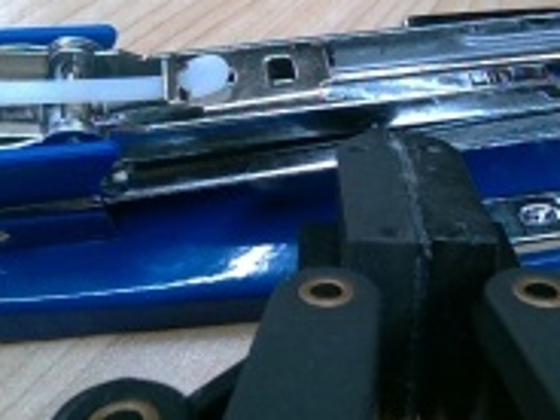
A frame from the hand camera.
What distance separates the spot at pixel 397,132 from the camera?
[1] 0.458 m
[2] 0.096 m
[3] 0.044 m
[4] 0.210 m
[2] 0.096 m
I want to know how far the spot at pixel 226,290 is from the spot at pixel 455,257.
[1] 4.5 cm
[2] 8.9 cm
[1] 4.5 cm
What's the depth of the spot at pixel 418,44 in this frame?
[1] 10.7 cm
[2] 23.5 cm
[1] 10.7 cm
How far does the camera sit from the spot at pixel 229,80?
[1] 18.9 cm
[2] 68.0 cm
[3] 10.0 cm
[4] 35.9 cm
[3] 10.0 cm
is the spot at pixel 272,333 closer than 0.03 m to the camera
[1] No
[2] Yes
[1] No
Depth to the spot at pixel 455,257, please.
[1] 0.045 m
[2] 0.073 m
[2] 0.073 m
